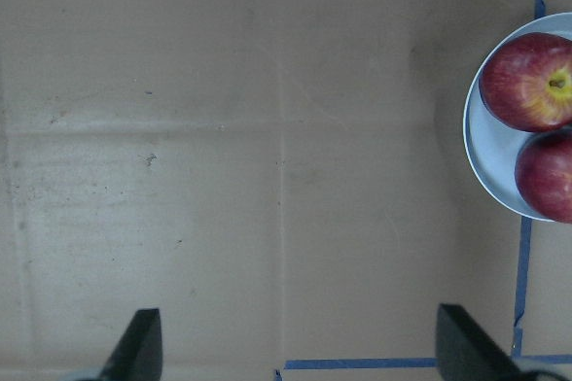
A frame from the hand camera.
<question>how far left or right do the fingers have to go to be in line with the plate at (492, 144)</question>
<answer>From here, 19.4 centimetres right.</answer>
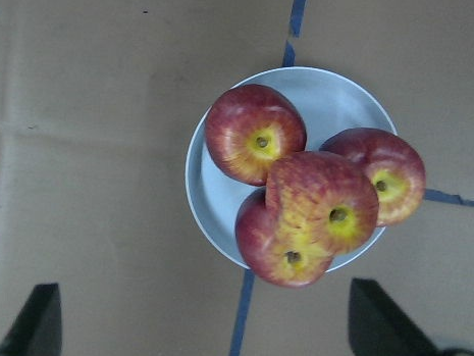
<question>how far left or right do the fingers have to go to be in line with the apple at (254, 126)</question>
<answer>From here, 5.0 centimetres right.</answer>
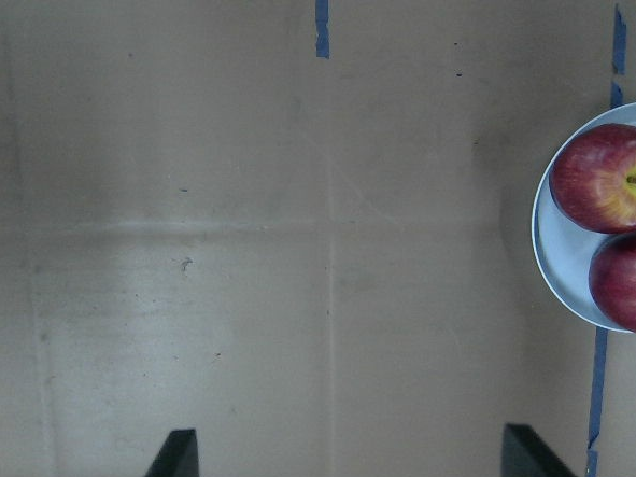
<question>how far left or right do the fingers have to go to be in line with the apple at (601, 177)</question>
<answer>From here, 18.6 centimetres right.</answer>
